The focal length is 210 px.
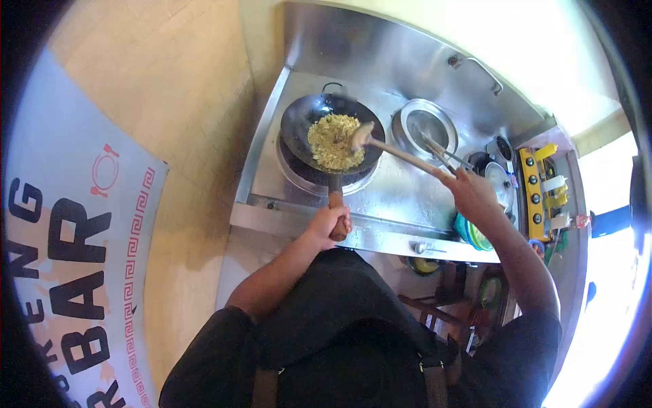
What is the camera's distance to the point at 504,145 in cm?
86.4

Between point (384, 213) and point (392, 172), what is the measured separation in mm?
165

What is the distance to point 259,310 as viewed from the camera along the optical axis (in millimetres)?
338

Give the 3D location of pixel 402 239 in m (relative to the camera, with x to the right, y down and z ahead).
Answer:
(0.283, 0.136, 0.741)

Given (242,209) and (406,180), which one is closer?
(242,209)

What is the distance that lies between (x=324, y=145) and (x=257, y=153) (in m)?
0.254

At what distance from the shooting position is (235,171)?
1195 mm

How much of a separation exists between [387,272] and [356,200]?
0.923m

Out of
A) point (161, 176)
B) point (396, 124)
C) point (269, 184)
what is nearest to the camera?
point (161, 176)

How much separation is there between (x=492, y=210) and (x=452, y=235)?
1.969 feet

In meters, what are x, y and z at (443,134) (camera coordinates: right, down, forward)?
(0.545, -0.319, 0.838)

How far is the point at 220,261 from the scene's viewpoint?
117.7 cm

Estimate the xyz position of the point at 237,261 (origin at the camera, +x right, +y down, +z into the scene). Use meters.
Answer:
(-0.489, 0.321, 1.048)

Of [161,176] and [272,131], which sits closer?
[161,176]

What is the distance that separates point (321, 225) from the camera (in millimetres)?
474

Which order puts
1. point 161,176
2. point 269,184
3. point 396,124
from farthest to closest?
point 396,124 > point 269,184 > point 161,176

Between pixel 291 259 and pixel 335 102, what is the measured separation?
0.618 m

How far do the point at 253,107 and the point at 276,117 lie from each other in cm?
56.3

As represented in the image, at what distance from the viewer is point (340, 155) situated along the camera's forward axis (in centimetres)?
68.5

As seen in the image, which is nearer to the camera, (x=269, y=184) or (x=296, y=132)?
(x=296, y=132)

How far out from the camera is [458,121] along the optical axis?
0.914 meters

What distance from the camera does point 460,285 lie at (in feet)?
3.988

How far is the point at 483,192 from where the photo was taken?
293 millimetres
